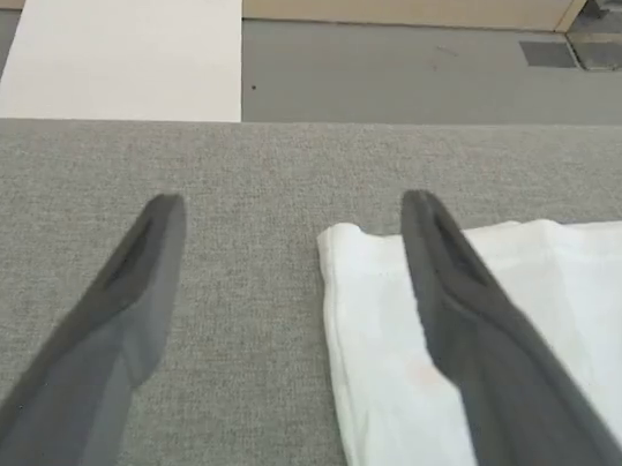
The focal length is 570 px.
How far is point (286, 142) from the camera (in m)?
0.256
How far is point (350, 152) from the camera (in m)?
0.254
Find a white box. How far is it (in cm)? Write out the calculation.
Location: (124, 25)
Edge pixels: (20, 18), (241, 22)
Apparent size = sqrt((241 - 20)^2 + (22 - 18)^2) = 221 px
Actual size ≈ 22.4 cm
Depth = focal length * actual size / apparent size = 570 * 22.4 / 221 = 57.8 cm
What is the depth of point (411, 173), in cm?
24.7
